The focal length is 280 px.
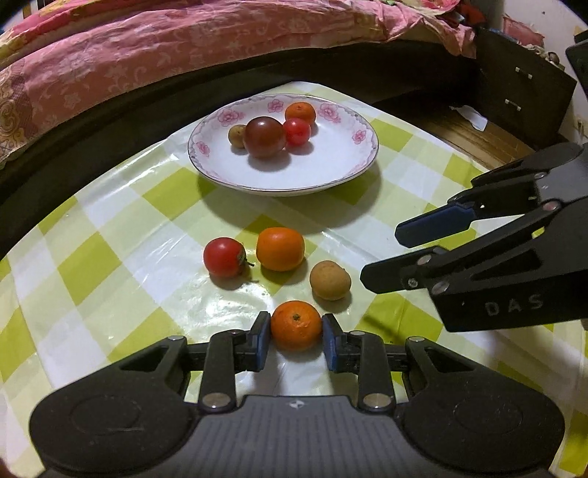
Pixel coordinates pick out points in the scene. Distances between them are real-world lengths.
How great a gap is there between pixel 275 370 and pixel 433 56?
38.94 inches

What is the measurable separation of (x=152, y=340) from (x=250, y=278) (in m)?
0.080

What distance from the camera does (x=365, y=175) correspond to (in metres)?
0.256

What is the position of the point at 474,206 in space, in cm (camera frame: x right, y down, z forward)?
(10.0, -2.7, 12.8)

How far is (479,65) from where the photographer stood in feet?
2.804

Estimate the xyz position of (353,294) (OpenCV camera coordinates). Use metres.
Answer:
(0.040, 0.027, 0.183)

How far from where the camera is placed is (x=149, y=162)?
25.4 cm

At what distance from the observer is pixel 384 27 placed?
1.361 feet

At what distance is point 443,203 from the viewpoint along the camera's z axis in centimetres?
23.6

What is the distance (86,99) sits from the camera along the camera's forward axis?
0.634ft

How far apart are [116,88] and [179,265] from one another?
0.735ft

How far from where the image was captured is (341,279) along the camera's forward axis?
0.557 feet

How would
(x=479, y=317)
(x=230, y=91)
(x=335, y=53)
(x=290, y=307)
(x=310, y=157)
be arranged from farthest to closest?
(x=335, y=53) → (x=230, y=91) → (x=310, y=157) → (x=290, y=307) → (x=479, y=317)

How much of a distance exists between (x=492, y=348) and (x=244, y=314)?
182 mm

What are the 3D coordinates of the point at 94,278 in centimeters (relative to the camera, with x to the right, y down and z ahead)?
(-16.3, 1.9, 17.7)

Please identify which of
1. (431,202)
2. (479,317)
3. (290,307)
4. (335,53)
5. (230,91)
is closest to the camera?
(479,317)

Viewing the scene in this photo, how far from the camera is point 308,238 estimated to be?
0.209m

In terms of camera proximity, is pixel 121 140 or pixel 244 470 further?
pixel 121 140

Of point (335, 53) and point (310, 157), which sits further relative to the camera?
point (335, 53)

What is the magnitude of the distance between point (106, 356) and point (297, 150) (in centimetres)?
25.0

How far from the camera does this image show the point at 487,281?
68mm

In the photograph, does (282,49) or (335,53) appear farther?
(335,53)

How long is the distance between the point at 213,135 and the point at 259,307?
0.191 meters
